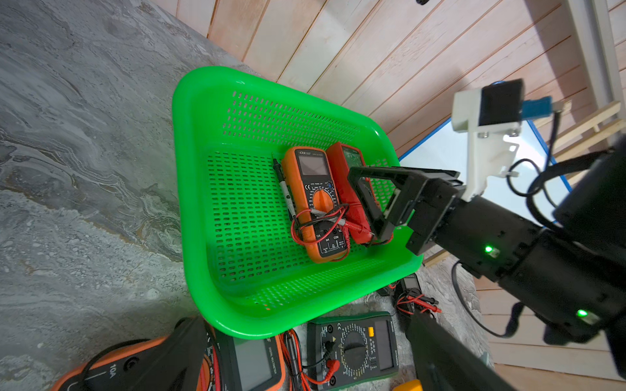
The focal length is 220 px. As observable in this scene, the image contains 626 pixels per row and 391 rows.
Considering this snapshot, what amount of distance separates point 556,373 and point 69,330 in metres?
0.911

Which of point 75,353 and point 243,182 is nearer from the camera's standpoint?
point 75,353

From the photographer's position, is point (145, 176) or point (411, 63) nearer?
point (145, 176)

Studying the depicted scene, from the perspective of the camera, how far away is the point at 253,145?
1.109 feet

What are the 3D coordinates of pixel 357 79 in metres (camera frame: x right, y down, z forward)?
(0.098, -0.222, 0.432)

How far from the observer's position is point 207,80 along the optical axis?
22.6cm

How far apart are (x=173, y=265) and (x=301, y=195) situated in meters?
0.175

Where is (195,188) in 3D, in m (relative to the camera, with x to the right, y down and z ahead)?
(-0.095, -0.009, 0.187)

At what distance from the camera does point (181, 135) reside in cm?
19.4

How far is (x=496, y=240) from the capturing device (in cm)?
16.6

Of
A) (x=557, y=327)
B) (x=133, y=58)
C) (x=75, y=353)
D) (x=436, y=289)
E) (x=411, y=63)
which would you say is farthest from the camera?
(x=436, y=289)

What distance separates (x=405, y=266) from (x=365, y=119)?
0.236m

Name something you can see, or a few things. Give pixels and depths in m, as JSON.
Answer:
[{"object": "orange multimeter", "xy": [313, 200], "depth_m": 0.324}, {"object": "red multimeter", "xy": [342, 162], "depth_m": 0.376}]

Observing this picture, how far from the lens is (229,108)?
10.62 inches

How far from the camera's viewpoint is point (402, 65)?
405 millimetres

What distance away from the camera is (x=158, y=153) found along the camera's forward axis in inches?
10.47

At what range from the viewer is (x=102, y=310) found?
19.8 centimetres

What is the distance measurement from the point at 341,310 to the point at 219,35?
0.474 meters
